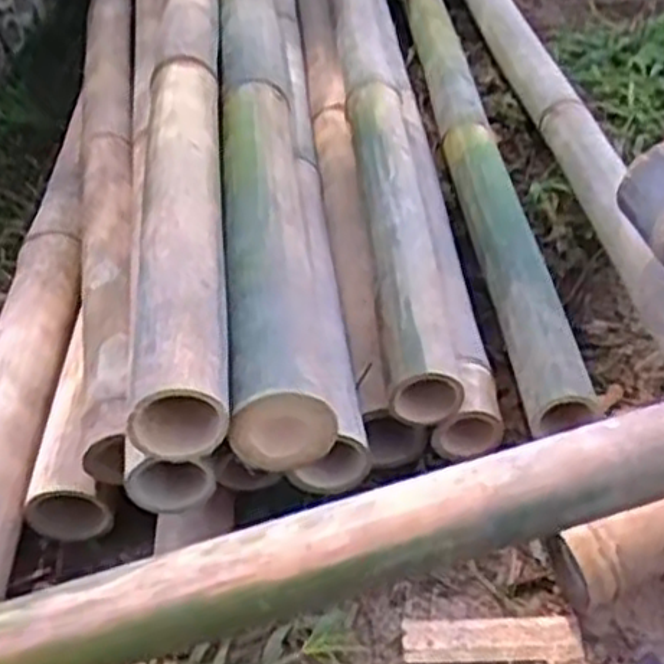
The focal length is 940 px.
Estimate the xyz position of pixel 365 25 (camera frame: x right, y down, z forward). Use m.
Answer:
(0.045, -0.413, 1.250)

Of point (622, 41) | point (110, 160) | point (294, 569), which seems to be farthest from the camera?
point (622, 41)

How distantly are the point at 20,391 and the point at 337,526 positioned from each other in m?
0.428

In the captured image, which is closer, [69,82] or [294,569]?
[294,569]

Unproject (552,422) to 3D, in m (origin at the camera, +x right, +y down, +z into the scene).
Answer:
(0.191, 0.079, 0.806)

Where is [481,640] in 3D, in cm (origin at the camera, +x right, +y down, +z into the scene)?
(11.5, 23.6, 72.1)

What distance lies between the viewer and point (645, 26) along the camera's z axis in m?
1.380

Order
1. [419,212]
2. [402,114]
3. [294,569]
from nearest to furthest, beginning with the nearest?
[294,569]
[419,212]
[402,114]

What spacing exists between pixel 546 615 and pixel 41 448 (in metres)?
0.455

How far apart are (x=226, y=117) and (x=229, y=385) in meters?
0.422

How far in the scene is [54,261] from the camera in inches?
41.72

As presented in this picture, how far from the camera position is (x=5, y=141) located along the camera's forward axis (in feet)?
4.541

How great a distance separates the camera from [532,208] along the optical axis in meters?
1.144

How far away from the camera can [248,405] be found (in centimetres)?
66.8

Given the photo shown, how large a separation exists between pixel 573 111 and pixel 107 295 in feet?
2.018

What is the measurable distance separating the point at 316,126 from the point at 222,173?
35.0cm

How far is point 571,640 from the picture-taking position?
71.8cm

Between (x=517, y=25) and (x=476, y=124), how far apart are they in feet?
1.155

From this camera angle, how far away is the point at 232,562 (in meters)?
0.584

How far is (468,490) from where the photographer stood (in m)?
0.581

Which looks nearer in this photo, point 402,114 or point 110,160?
point 110,160

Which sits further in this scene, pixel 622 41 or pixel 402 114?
pixel 622 41

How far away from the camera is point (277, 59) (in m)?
1.170
